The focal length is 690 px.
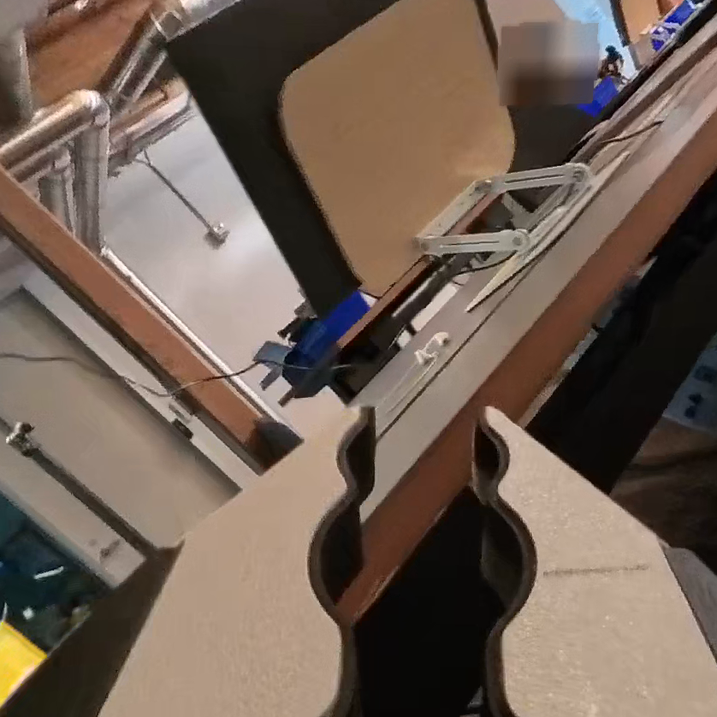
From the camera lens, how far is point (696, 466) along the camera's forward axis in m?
1.482

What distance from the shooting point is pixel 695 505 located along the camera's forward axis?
1.363m

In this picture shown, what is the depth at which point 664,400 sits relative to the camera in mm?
522

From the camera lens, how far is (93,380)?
4606 mm

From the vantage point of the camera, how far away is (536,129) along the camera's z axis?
2142 millimetres

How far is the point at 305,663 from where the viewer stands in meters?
0.074

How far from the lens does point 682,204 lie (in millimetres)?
516

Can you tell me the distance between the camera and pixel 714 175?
727 millimetres
